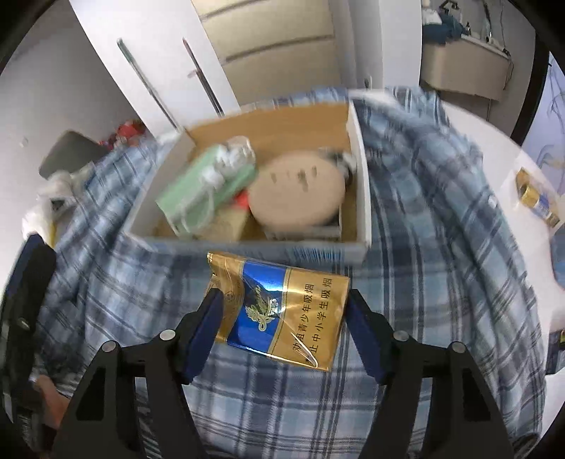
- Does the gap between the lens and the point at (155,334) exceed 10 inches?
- no
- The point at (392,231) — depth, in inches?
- 6.9 inches
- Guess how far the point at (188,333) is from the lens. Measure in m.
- 0.073 metres
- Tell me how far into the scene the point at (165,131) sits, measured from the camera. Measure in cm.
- 149.2 centimetres
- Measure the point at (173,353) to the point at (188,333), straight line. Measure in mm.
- 10 millimetres
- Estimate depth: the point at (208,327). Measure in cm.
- 8.4 centimetres
